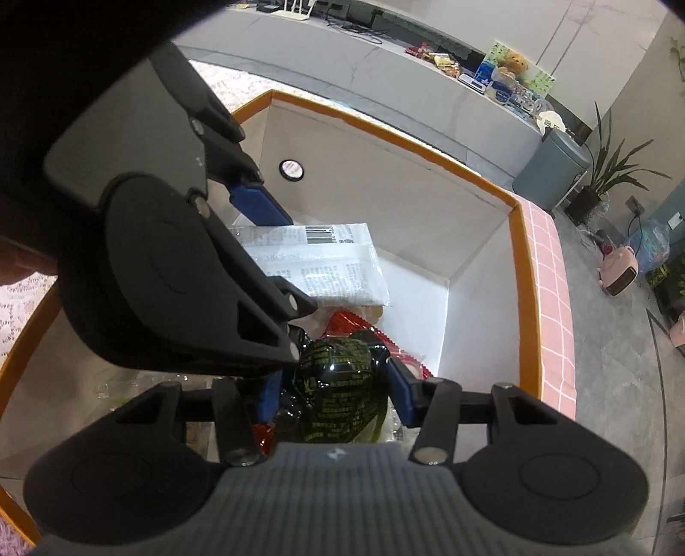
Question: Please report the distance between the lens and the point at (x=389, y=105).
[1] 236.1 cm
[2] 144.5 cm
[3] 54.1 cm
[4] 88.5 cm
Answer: [2]

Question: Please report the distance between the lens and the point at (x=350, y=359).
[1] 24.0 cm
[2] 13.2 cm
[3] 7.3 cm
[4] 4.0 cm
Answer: [2]

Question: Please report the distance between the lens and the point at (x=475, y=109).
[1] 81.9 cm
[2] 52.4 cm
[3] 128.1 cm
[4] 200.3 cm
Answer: [3]

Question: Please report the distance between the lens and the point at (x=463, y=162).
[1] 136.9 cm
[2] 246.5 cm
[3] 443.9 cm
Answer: [1]

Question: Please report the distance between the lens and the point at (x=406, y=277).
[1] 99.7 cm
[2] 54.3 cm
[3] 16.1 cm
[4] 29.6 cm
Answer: [4]

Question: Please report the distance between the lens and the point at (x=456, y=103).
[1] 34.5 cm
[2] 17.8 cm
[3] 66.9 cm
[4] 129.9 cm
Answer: [4]

